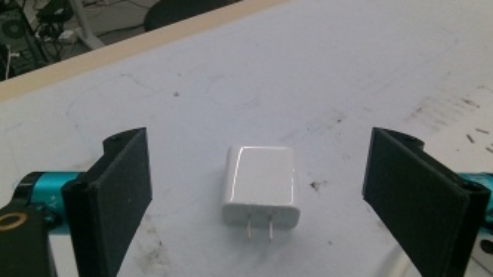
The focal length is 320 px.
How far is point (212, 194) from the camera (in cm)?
22.7
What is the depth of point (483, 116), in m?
0.232
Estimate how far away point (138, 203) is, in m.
0.095
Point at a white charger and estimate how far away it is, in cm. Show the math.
Location: (261, 184)
Endpoints: (260, 227), (263, 147)
Size in pixels = √((263 − 260)² + (227 − 147)²) = 80 px
Actual size ≈ 5.3 cm
Depth = focal length × actual size / size in pixels = 320 × 5.3 / 80 = 21.2 cm
